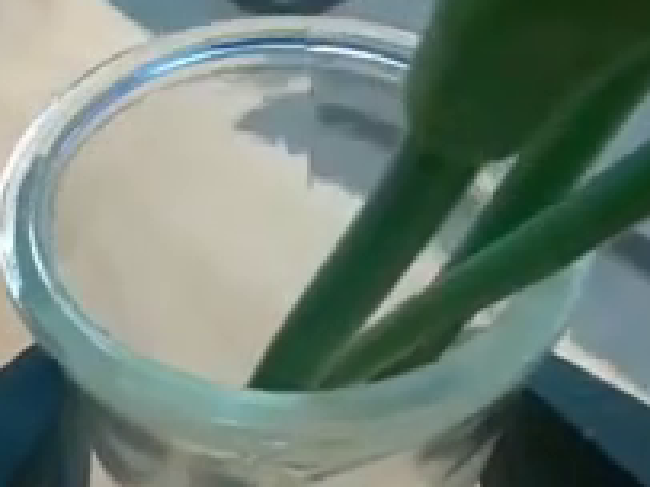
So how far away from us is the spot at pixel (609,446) in this picture, in m? Return JSON.
Answer:
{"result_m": 0.081}
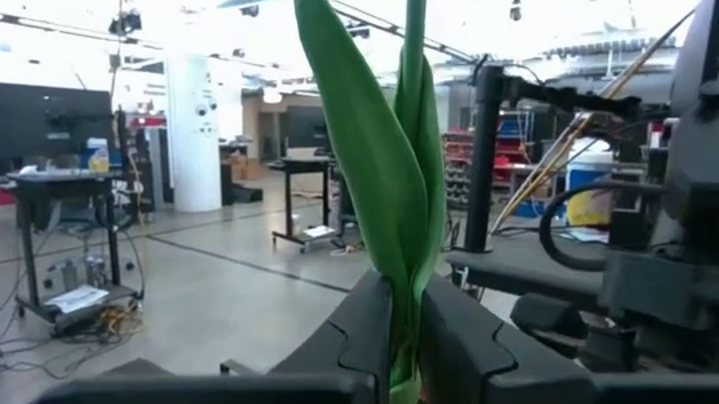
So how far away from us is the spot at pixel (422,342) in this picture, in m? Return JSON.
Answer:
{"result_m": 0.087}
